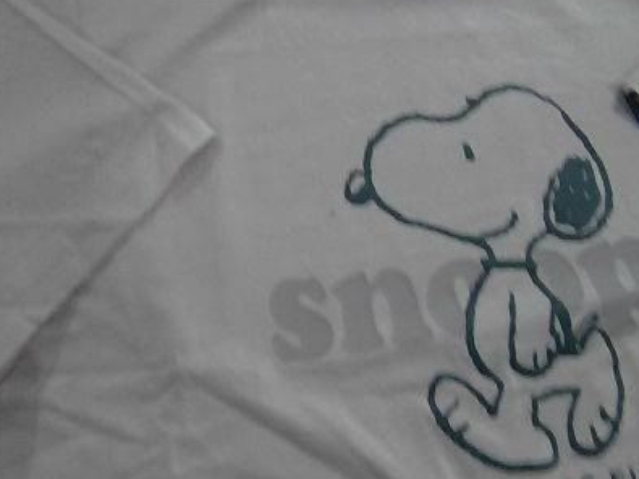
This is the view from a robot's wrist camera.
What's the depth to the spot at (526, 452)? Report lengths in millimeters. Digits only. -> 323
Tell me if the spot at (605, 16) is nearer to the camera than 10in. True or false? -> false
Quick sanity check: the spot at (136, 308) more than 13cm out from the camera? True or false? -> true
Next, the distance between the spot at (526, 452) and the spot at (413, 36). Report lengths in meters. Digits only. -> 0.190
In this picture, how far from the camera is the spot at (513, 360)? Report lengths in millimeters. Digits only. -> 331
